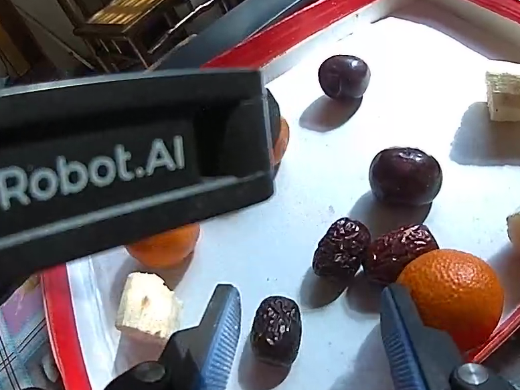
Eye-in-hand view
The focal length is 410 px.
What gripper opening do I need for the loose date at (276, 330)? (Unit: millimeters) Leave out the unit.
18
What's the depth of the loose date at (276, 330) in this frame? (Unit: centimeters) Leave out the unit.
13.7
